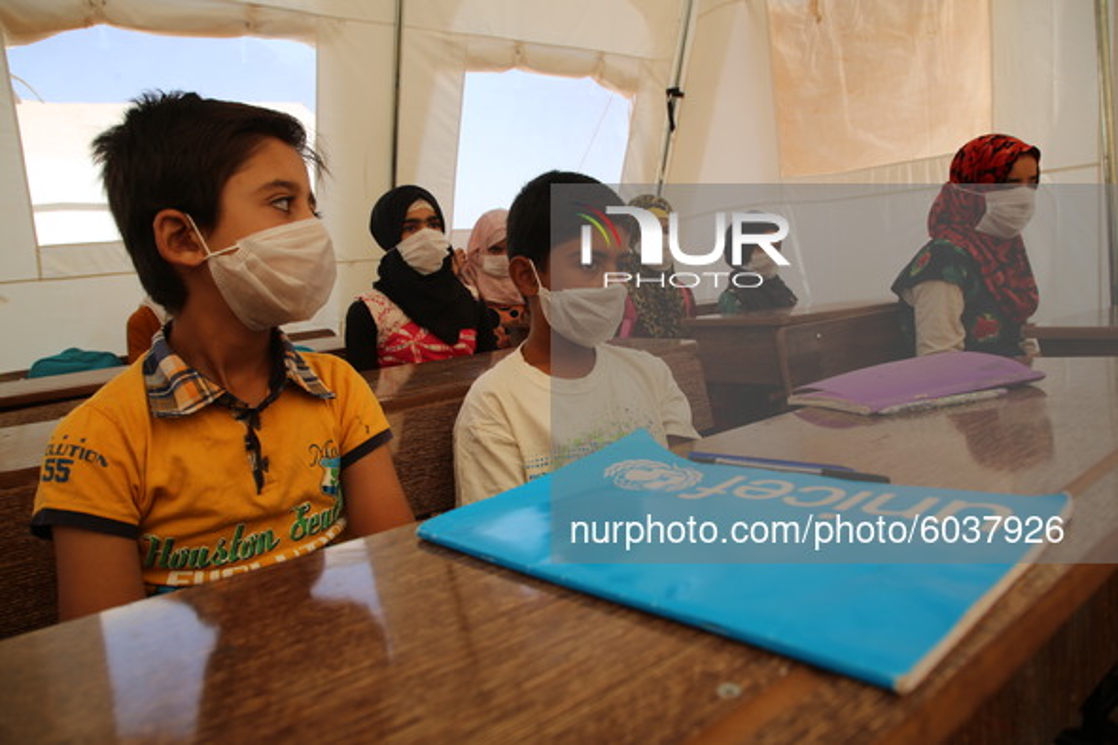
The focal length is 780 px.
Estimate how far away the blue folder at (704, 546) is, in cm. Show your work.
Opposite edges: (433, 517), (996, 603)
Actual size ≈ 30.5 cm
Size in pixels = √((996 - 433)² + (603 - 517)²) = 570 px
Distance from the camera = focal length · actual size / size in pixels = 780 · 30.5 / 570 = 41.7 cm
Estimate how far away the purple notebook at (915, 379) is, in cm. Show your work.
Opposite edges: (791, 405), (1029, 366)
Actual size ≈ 24.8 cm
Size in pixels = √((1029 - 791)² + (405 - 366)²) = 241 px
Distance from the camera = focal length · actual size / size in pixels = 780 · 24.8 / 241 = 80.3 cm
